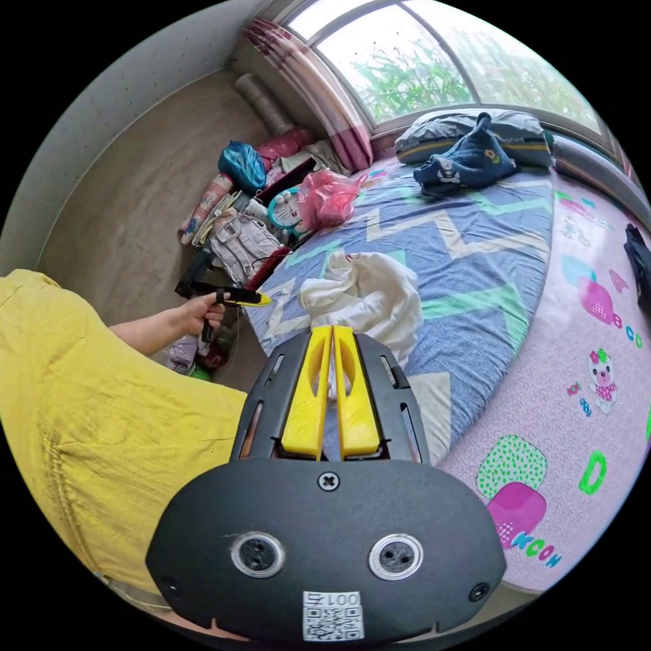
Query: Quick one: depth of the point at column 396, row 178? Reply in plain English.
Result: I'd estimate 0.866 m.
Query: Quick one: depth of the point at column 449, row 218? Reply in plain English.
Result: I'd estimate 0.482 m.
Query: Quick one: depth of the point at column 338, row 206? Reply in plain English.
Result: I'd estimate 0.813 m.
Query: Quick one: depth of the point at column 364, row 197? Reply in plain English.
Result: I'd estimate 0.914 m.
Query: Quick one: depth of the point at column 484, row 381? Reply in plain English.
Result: I'd estimate 0.240 m.
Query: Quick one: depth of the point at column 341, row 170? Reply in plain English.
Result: I'd estimate 1.497 m.
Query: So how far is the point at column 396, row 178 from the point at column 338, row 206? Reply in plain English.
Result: Straight line: 0.429 m.
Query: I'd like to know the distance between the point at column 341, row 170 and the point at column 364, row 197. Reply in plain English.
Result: I'd say 0.971 m.
